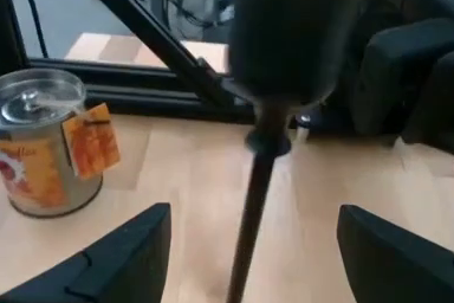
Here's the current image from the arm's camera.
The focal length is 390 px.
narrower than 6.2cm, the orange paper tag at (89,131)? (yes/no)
Yes
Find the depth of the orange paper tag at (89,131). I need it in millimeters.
Estimated at 270mm.
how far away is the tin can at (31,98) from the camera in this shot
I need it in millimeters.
About 268mm from the camera.
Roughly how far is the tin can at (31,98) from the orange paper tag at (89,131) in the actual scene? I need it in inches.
approx 1.8in
